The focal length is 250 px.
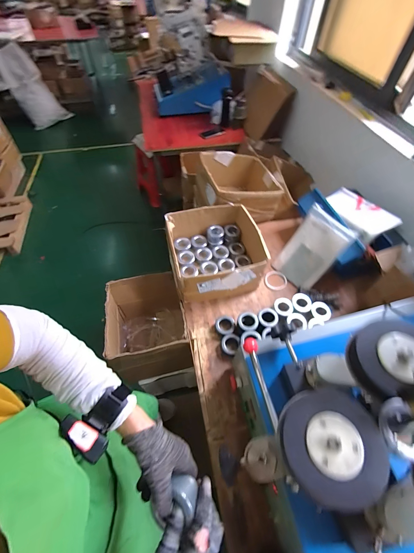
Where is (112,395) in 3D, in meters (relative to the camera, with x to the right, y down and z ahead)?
(-0.136, 0.172, 0.357)

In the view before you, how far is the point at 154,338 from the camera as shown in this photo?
1130mm

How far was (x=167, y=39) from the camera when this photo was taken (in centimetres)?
154.7

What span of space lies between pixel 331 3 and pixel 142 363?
211.7 cm

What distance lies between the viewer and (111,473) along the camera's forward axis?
0.404 meters

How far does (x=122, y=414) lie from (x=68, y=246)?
194.2 centimetres

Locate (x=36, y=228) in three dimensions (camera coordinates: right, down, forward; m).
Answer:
(-1.366, -0.386, 1.979)

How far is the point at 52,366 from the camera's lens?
1.138 ft

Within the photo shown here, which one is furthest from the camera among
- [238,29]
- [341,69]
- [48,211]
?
[48,211]

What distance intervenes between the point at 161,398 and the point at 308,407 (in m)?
1.099

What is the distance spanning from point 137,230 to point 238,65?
1.337 metres

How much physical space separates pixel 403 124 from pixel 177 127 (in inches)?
49.40

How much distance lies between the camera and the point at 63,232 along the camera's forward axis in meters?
2.028

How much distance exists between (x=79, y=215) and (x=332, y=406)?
2.323 m

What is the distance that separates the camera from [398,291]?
0.820 metres

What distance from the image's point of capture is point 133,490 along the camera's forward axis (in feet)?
1.617

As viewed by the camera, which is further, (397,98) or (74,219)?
(74,219)

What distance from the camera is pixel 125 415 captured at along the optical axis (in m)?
0.355

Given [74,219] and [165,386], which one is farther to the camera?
[74,219]

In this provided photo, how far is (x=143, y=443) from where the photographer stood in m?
0.343

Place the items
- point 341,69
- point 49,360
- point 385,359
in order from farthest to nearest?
point 341,69
point 385,359
point 49,360

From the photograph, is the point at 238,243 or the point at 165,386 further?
the point at 165,386

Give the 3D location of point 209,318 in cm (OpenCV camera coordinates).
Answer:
(1.1, 15.3, 90.2)
